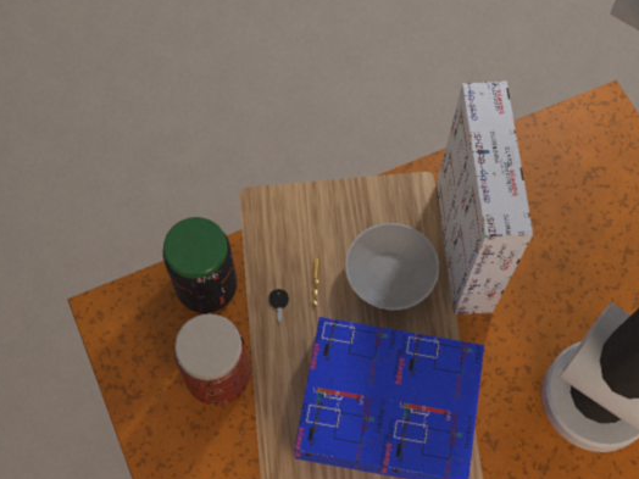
### In this picture, how far from the camera is the key near (278, 301), in m? Return JSON.
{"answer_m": 1.34}

### Who's closer to the camera, the point at (415, 65) or the point at (290, 386)? Return JSON.
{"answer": "point at (290, 386)"}

### What's the 3D distance the jar near (200, 265) to the bowl near (392, 266), in m? Return JSON.
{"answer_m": 0.29}

### Which is nearer to the camera, would you say: the point at (278, 71) or the jar near (200, 265)? Return JSON.
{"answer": "jar near (200, 265)"}

### Estimate the distance that separates the key near (278, 301) and the box near (390, 402). Answer in m. Return JSON.
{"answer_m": 0.22}

### Estimate, in the real 3D scene, the distance from the point at (278, 71) to the point at (414, 439). Answer in m. Return JSON.
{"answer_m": 1.33}

### How far into the scene is the point at (305, 207), counting from the camera, in m? Return JSON.
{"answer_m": 1.39}

